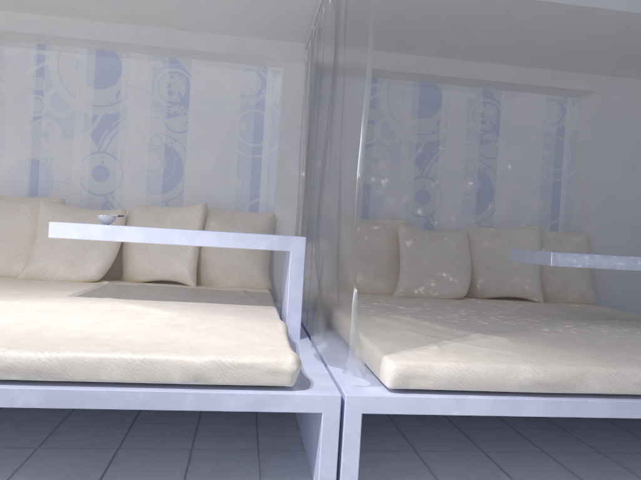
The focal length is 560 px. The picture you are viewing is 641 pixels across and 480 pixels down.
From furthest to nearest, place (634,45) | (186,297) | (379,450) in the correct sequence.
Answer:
(634,45) → (186,297) → (379,450)

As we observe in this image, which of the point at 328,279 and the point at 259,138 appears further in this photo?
the point at 259,138

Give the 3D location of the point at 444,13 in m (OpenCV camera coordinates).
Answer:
(0.67, -1.23, 3.00)

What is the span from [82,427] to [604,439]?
2.05 meters

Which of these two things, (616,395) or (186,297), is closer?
(616,395)

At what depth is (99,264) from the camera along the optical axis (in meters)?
3.21

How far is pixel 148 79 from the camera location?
12.1 ft

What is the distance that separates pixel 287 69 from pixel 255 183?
781 mm

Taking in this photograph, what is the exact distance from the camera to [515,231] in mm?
3755

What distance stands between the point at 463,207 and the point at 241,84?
1.78 metres

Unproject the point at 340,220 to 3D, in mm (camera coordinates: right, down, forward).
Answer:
(64, -64, 1813)

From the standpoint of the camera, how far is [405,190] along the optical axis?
394 cm

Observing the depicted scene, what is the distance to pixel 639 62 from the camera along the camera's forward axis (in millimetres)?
3597

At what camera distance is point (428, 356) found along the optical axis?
1771 mm

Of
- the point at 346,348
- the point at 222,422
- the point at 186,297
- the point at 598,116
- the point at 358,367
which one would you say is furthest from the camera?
the point at 598,116

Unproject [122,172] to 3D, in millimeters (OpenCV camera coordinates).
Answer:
(-1313, -450, 3679)

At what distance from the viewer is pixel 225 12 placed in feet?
10.4

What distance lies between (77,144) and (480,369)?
302cm

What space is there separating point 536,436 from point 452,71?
8.05ft

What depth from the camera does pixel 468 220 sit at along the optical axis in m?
4.00

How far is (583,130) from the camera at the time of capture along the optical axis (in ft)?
13.2

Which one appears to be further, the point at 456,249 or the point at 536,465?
the point at 456,249

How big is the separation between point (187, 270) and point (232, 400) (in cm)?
180
